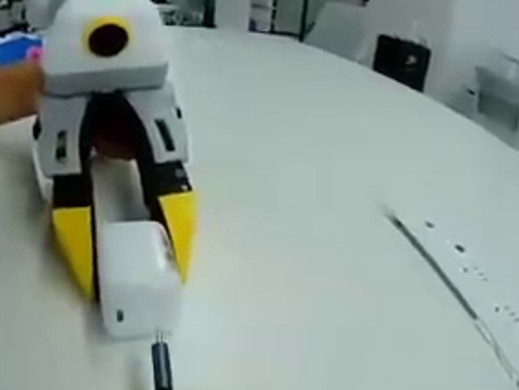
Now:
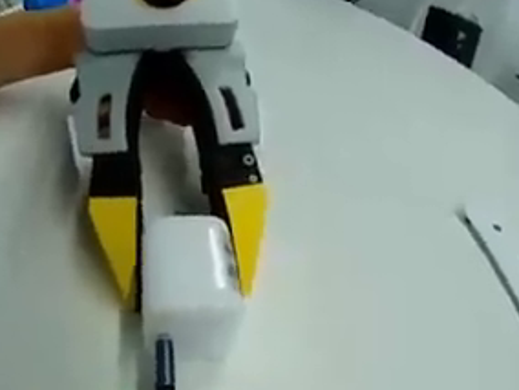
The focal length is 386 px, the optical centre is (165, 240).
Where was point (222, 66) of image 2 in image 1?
[156, 103]
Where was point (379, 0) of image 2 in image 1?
[325, 34]
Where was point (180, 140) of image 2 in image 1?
[127, 174]
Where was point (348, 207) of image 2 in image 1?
[282, 217]
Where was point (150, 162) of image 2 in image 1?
[102, 186]
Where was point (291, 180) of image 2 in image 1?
[230, 199]
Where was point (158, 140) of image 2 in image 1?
[109, 175]
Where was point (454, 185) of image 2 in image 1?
[389, 191]
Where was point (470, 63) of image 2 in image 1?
[421, 85]
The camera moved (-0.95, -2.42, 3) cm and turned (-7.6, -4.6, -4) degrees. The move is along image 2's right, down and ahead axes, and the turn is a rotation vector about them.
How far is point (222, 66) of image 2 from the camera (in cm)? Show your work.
Match in image 1: (156, 103)
Lens distortion: too large to triangulate
Estimated depth ~ 18.6 cm
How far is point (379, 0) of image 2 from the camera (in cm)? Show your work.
Match in image 1: (325, 34)
Lens distortion: too large to triangulate
Estimated depth ~ 124.7 cm
